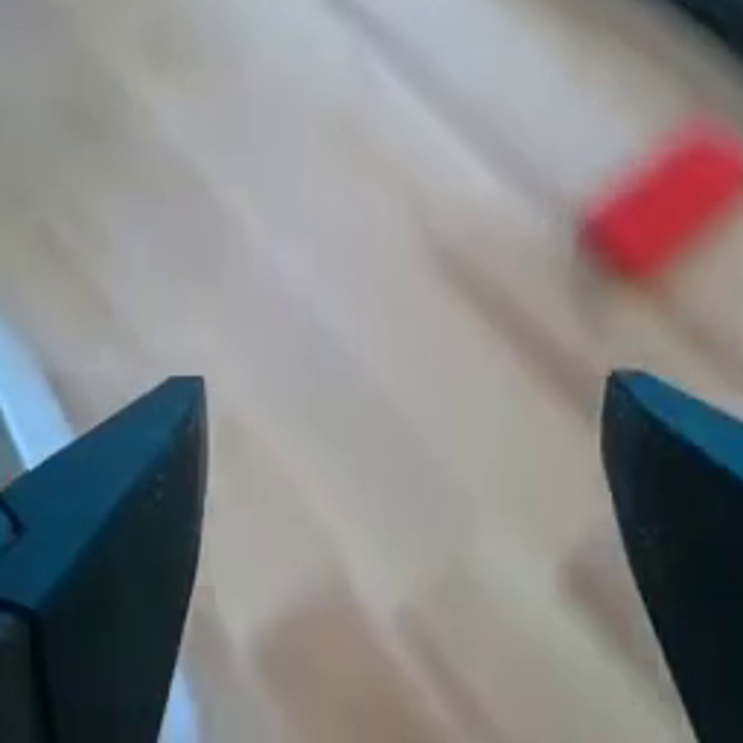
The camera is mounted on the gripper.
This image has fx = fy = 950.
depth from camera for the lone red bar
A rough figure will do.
33cm.
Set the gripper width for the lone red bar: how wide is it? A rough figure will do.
3cm.
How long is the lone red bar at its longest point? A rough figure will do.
7cm.
